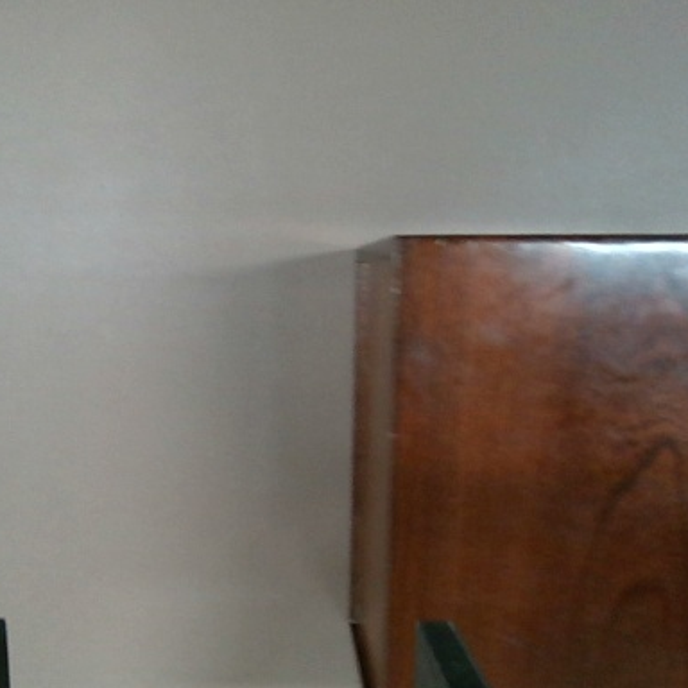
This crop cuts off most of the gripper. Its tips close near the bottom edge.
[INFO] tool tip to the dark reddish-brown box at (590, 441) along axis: 235 mm
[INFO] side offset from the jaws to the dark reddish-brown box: 202 mm right
